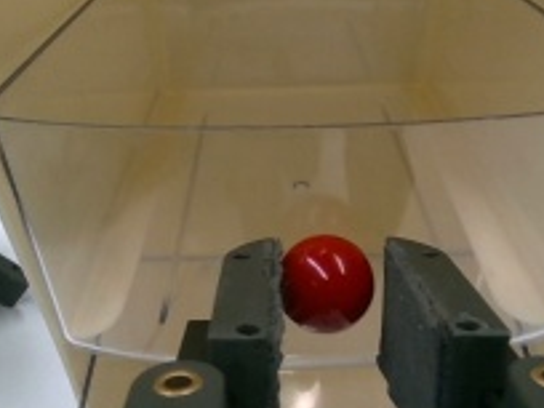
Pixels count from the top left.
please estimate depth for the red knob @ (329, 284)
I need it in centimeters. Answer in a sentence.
The picture puts the red knob @ (329, 284) at a depth of 9.2 cm.

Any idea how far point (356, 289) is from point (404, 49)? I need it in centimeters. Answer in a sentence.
As the crow flies, point (356, 289) to point (404, 49) is 20.2 cm.

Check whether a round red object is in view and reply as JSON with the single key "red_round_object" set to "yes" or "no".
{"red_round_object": "yes"}

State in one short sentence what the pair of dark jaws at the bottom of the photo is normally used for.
They are used to grip and hold objects.

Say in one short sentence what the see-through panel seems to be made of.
It seems to be made of clear plastic.

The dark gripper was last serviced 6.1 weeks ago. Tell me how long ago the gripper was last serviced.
6.1 weeks ago

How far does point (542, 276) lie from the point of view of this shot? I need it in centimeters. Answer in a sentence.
The distance from the camera to point (542, 276) comes out to 13.5 cm.

